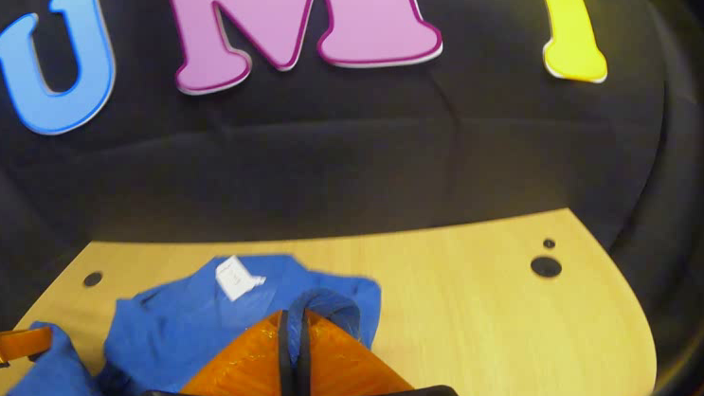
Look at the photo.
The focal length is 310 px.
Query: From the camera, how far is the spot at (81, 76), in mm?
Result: I'd estimate 319 mm.
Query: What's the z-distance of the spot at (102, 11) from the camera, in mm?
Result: 265 mm or so.
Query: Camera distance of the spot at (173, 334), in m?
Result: The camera is 0.355 m from the spot at (173, 334).
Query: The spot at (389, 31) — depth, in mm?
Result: 345 mm, roughly.
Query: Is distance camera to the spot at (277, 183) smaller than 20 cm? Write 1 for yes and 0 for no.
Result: 0
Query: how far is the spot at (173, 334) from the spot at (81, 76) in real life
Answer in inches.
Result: About 20.3 in apart.
